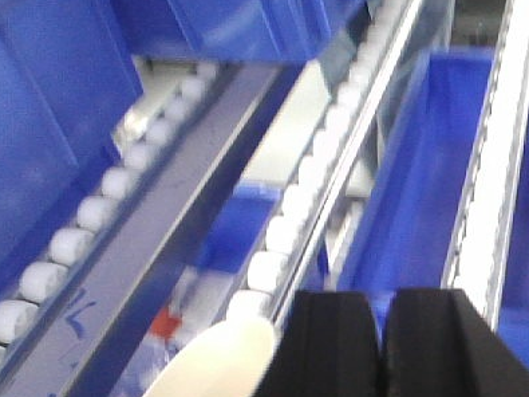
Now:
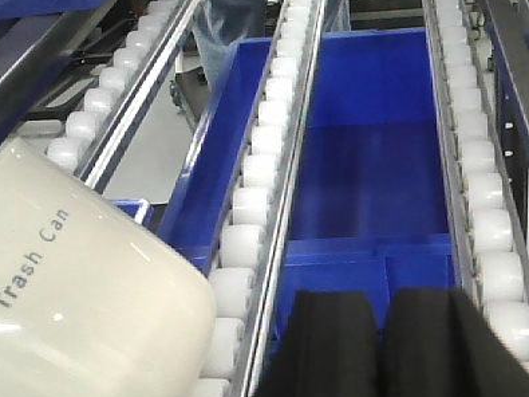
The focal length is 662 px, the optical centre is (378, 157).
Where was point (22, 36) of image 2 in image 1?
[246, 87]
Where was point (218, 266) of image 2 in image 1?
out of view
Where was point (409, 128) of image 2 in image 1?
out of view
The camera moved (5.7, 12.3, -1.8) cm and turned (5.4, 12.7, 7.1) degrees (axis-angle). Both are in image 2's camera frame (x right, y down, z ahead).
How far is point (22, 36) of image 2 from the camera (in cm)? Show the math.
Same point in image 1: (246, 87)
Lens distortion: small
Without the rotation = (246, 87) rotated by (-5.4, -12.7, -7.1) degrees = (80, 174)
Disparity in y = 174 - 36 = 138 px
Pixels from centre = 174 - 157 = 17 px
Depth = (focal length * move down - pixels from centre * move ahead) / disparity = (662 * 12.3 - 17 * (-1.8)) / 138 = (8142.6 - (-30.6)) / 138 = 8173.2 / 138 = 59.2 cm
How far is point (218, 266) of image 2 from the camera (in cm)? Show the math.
Same point in image 1: out of view, so can't triangulate
Estimated depth: about 39.1 cm
